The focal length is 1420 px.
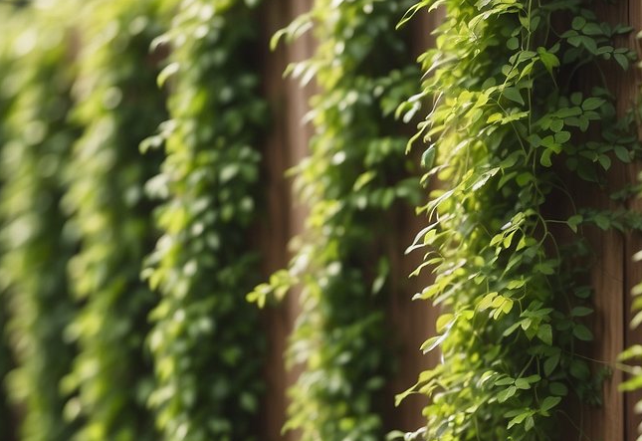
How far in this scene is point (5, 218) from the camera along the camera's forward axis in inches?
248

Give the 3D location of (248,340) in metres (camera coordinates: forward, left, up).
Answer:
(3.84, 0.20, -0.33)

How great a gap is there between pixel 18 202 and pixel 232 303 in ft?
6.10

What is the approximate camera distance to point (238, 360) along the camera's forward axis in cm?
385

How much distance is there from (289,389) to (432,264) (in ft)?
2.12

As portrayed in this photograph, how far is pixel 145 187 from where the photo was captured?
4.13 meters

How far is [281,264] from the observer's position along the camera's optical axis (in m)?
3.80

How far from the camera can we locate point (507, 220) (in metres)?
2.73

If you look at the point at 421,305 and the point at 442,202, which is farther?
the point at 421,305

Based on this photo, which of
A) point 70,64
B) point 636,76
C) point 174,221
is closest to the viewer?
point 636,76

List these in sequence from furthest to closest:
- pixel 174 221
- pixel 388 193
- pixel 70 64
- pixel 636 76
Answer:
pixel 70 64 > pixel 174 221 > pixel 388 193 > pixel 636 76

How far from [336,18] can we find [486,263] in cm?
77

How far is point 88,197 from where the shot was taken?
452cm

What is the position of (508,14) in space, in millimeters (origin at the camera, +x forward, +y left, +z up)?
(2700, -355, 390)

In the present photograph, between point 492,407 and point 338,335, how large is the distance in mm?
621

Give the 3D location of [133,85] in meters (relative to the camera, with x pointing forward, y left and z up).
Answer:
(4.46, 0.58, 0.42)

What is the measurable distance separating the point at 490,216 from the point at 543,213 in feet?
0.42

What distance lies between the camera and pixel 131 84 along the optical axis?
4.46 m

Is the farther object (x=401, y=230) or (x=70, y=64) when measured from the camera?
(x=70, y=64)

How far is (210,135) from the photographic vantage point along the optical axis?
12.2 ft

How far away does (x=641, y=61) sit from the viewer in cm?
254

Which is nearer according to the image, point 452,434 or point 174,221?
point 452,434

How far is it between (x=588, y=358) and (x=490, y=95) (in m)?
0.54
